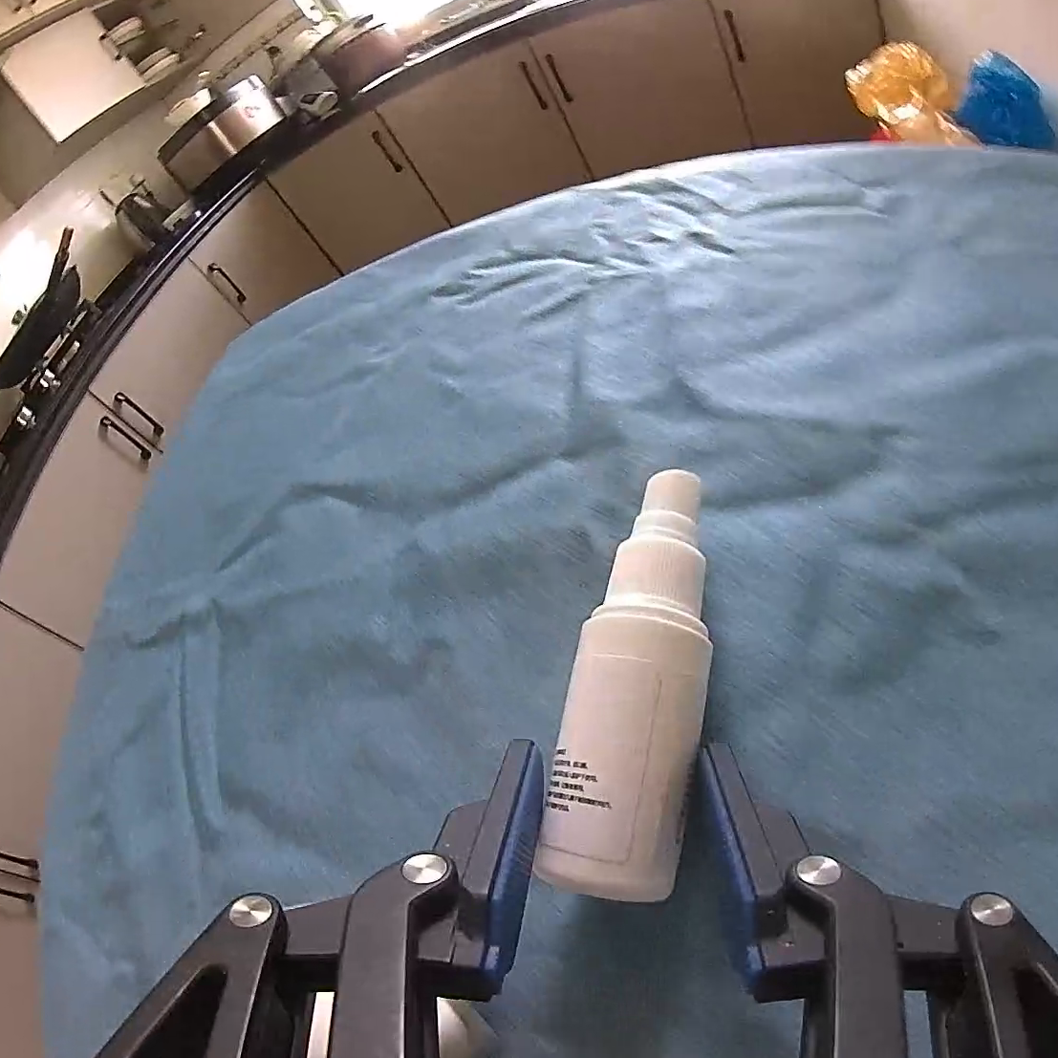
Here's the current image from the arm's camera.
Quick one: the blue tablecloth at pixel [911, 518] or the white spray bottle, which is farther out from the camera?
The blue tablecloth is farther.

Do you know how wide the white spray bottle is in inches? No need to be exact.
1 inch

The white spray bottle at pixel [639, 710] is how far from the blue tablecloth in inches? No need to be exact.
Approximately 4 inches.

